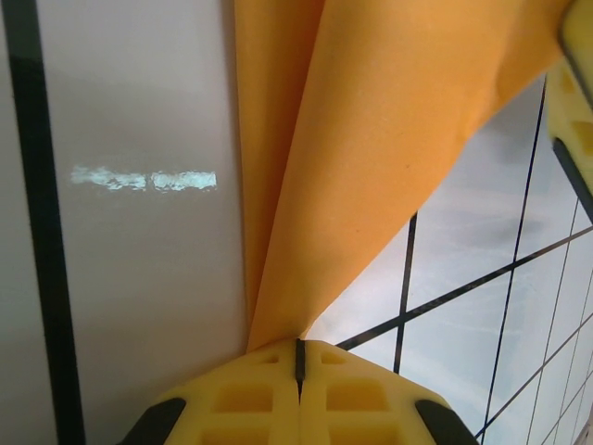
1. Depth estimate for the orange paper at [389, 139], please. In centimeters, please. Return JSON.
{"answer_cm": 7.4}
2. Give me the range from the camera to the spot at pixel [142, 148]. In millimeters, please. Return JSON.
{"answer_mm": 62}
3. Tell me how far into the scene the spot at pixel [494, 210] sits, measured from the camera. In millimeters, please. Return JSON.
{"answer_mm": 161}
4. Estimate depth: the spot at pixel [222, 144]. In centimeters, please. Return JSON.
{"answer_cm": 7.2}
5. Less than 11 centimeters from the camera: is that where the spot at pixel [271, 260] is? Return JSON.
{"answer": true}
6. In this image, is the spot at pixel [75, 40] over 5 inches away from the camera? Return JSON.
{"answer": false}
